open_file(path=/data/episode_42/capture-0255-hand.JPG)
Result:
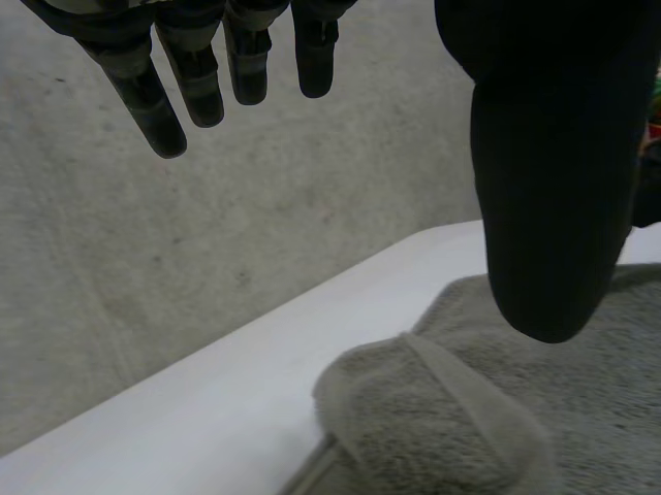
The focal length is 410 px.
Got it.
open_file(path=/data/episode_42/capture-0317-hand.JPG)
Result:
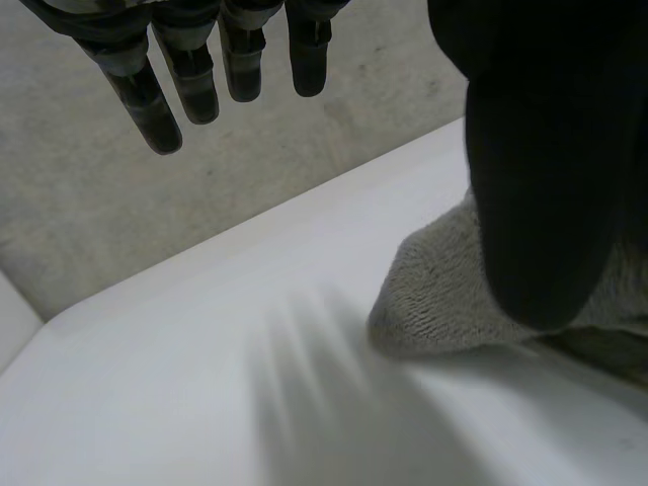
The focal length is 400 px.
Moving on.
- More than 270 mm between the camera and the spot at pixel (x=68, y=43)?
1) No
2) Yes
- 2
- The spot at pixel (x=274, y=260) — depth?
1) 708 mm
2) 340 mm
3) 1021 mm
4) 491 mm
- 4
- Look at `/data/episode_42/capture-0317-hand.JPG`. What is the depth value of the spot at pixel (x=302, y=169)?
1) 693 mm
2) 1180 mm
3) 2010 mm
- 1
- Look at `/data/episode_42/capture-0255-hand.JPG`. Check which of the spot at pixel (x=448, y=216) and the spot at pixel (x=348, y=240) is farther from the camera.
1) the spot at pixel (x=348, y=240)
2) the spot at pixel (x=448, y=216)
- 2
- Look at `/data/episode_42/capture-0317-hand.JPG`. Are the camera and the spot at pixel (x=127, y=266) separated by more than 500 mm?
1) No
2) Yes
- 2
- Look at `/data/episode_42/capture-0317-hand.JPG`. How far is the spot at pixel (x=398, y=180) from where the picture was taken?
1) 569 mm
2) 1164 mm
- 1
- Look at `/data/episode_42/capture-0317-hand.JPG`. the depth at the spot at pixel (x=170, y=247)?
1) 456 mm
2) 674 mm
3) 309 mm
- 2
